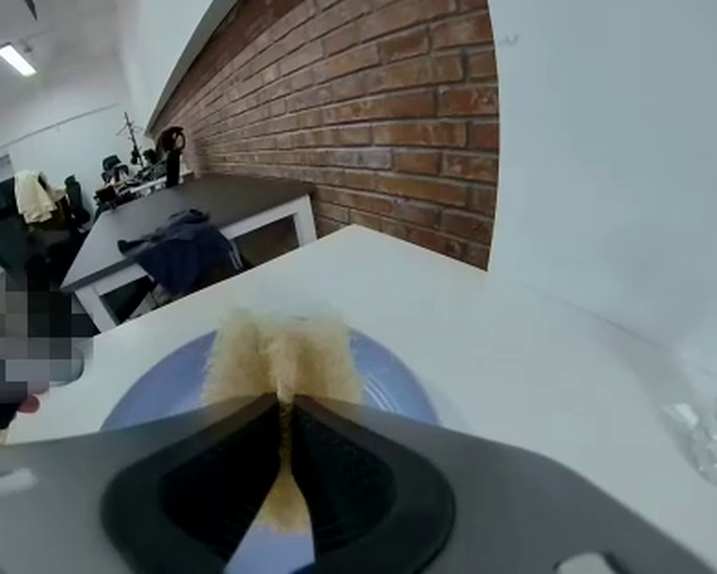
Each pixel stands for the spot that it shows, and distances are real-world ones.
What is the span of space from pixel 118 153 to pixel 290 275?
5.21m

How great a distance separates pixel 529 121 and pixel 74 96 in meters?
5.71

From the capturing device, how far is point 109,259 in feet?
1.81

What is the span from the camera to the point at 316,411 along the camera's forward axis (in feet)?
0.32

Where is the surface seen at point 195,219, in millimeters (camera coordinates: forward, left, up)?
(670, 455, 190)

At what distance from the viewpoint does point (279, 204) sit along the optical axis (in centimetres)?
80.6

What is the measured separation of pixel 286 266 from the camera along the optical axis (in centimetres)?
41.4

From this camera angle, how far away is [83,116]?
2.49m

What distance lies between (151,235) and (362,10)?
76.3 centimetres

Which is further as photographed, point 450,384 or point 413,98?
point 413,98

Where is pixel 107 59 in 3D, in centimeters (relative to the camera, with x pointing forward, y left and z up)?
(232.5, 378.2, 365.1)

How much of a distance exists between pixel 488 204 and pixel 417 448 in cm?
53.1

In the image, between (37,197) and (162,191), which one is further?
(162,191)

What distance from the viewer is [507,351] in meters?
0.26

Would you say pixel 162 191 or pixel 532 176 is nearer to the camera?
pixel 532 176

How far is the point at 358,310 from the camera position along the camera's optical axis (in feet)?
1.06

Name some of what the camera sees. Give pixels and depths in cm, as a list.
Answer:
- sponge (285, 349): 11.5 cm

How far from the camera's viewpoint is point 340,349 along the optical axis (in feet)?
0.41
